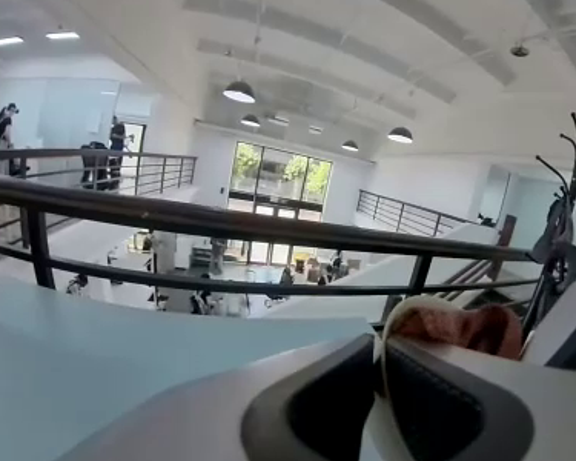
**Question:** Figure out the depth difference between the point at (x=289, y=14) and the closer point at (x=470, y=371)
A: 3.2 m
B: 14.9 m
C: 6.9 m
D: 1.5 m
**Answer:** A

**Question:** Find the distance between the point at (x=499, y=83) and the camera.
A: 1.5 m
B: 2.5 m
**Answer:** B

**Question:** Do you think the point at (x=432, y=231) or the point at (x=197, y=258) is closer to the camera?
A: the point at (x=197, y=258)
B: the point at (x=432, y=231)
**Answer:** B

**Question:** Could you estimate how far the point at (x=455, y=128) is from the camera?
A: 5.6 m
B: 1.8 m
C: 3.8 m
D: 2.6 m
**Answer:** C

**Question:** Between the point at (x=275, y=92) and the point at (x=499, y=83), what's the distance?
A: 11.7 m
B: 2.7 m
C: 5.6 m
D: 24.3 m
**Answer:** C

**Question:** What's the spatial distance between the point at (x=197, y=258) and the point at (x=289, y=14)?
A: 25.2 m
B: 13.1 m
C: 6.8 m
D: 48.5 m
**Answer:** C

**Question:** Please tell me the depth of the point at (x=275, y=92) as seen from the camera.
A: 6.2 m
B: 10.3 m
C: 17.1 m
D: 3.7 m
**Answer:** A

